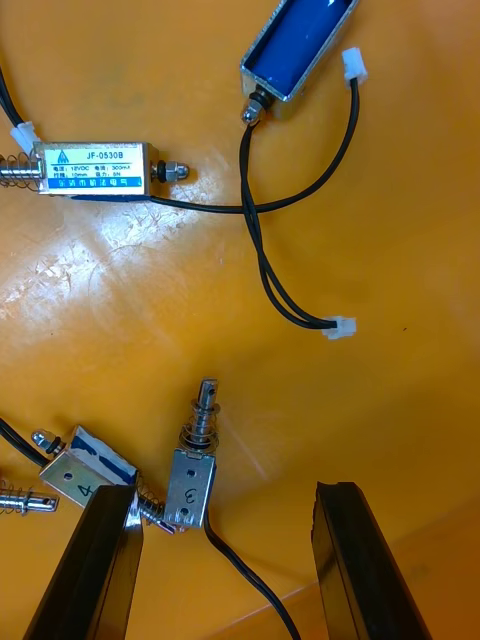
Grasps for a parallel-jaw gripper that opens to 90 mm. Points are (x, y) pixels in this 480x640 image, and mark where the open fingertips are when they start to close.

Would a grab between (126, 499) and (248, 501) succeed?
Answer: Yes

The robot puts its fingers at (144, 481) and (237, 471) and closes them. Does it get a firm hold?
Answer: Yes

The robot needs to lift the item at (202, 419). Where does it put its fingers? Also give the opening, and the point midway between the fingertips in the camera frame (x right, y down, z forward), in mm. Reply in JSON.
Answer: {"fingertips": [[143, 435], [248, 451]], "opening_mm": 37, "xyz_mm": [-12, 46, 135]}

